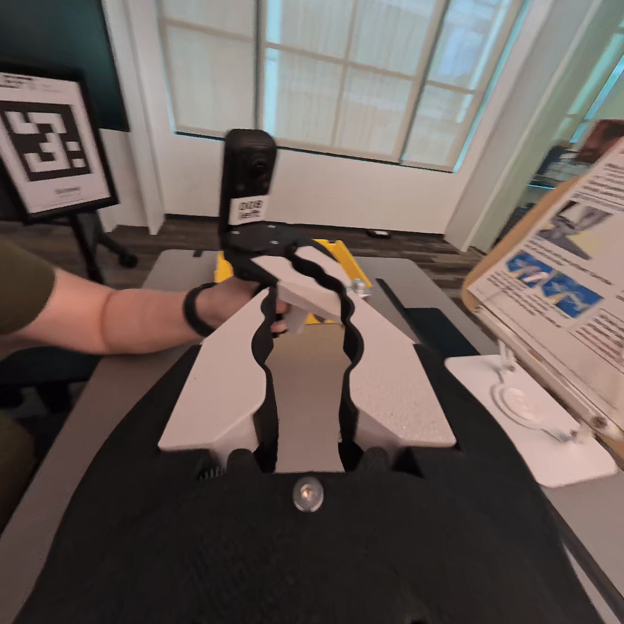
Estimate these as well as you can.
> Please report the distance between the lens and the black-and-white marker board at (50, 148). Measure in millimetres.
Around 617 millimetres.
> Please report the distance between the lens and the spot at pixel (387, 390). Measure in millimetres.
Around 75 millimetres.
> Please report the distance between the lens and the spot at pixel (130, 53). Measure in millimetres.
Around 1878 millimetres.
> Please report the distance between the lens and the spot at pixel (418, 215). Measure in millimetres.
Around 3223 millimetres.
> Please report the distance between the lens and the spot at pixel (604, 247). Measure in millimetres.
Around 315 millimetres.
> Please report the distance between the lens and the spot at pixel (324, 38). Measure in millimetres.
Around 2168 millimetres.
